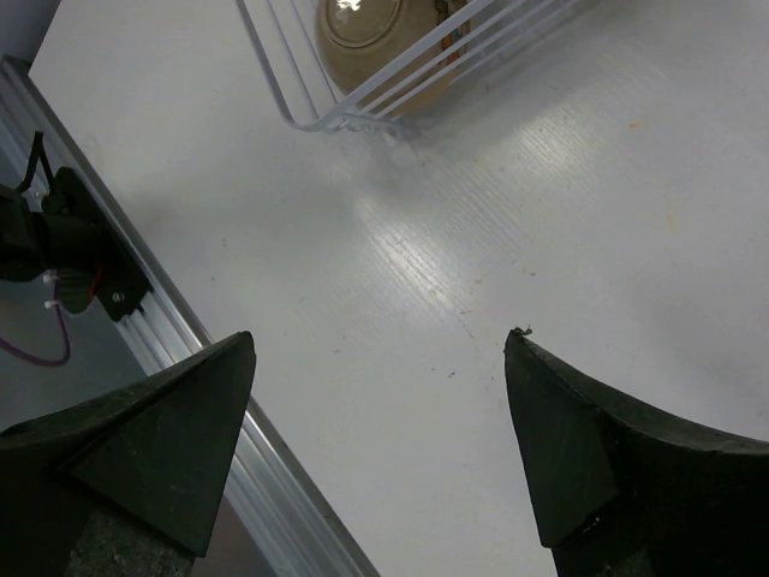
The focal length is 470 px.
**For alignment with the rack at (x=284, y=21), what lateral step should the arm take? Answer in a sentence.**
The lateral offset of the rack from the gripper fingertips is 10.0 cm to the left.

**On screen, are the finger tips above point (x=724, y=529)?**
Yes.

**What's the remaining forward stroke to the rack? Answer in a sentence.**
Along the gripper's pointing direction, the rack lies ahead of the fingertips by 38.4 cm.

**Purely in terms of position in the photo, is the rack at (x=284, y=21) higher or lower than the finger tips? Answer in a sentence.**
In the photo, the rack at (x=284, y=21) appears higher than the finger tips.

